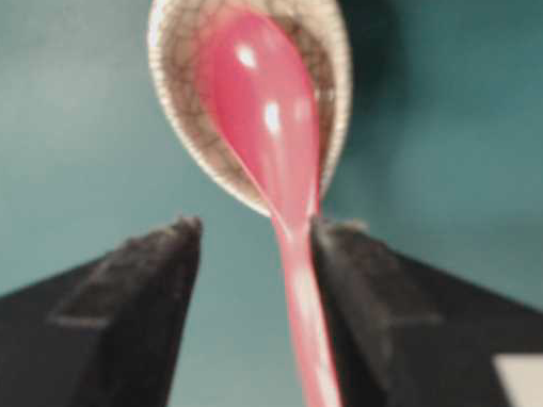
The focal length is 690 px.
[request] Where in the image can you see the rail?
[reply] I can't answer that: there isn't a rail in the photo.
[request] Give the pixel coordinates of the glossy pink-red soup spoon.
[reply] 266,131
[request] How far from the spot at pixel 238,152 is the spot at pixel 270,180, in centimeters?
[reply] 1.5 centimetres
